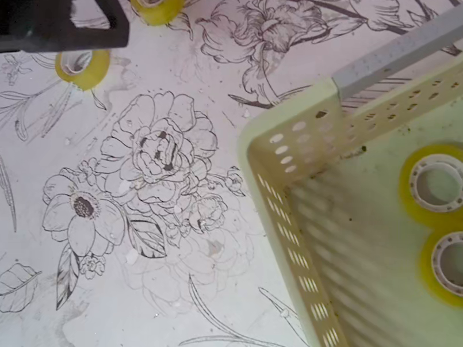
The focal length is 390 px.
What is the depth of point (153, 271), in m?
0.309
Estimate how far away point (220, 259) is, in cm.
29.5
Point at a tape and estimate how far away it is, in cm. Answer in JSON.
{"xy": [443, 160], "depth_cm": 25.4}
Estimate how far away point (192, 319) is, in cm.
29.1
